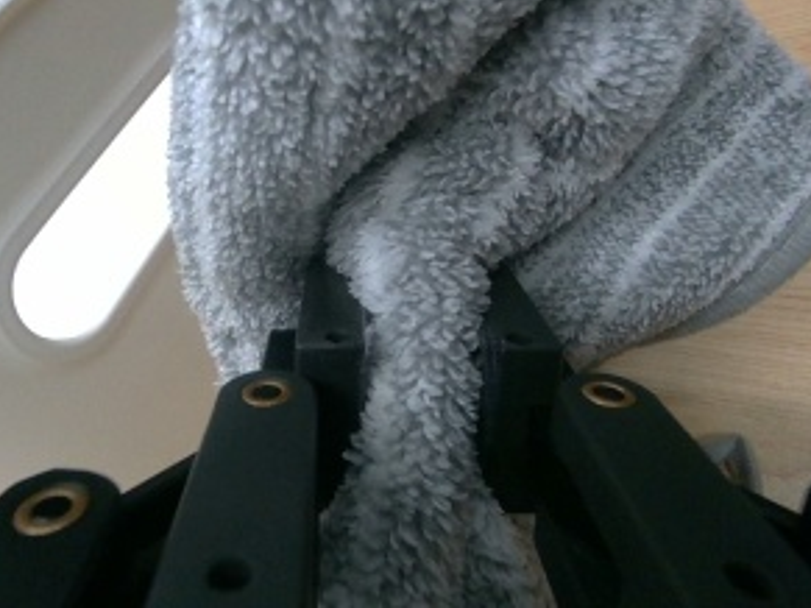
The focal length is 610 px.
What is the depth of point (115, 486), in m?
0.062
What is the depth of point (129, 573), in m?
0.062
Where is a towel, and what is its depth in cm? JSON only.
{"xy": [475, 107], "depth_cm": 8.6}
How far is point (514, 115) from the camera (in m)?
0.086
